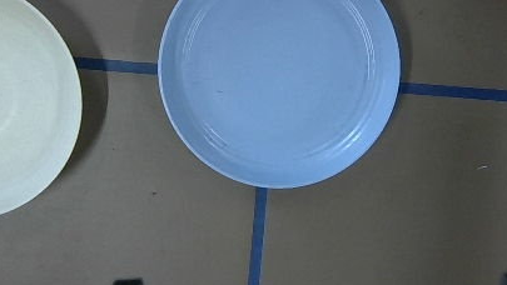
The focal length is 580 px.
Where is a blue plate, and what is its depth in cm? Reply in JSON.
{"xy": [279, 61], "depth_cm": 50.2}
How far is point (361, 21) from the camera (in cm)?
49.4
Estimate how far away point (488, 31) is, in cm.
50.9
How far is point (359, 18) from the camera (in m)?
0.494
